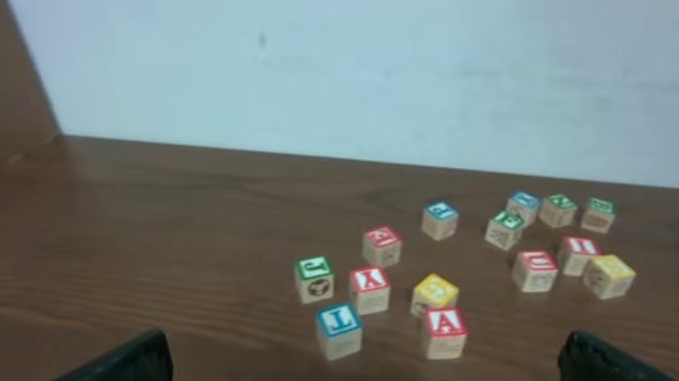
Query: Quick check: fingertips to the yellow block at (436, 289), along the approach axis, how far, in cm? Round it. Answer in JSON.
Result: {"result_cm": 23}
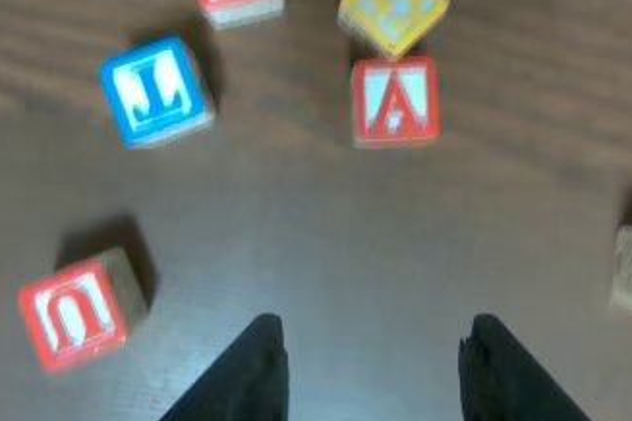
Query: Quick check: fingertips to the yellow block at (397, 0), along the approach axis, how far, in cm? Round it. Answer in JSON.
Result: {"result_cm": 16}
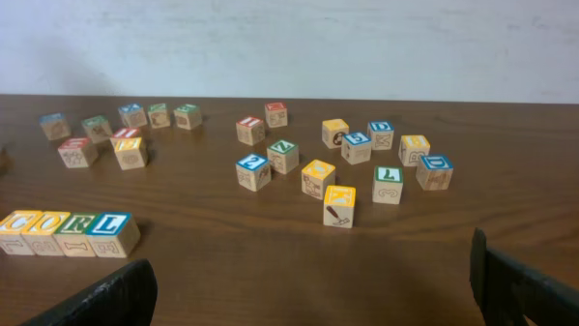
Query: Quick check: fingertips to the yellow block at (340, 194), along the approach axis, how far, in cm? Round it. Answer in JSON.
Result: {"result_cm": 21}
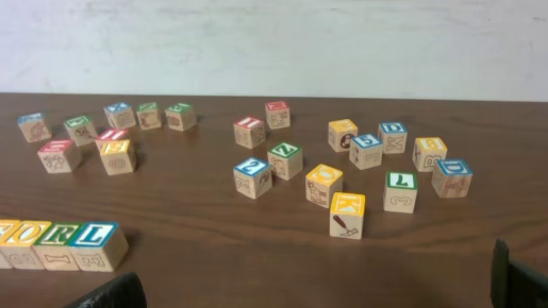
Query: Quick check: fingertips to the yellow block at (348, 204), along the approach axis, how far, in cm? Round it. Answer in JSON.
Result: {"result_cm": 21}
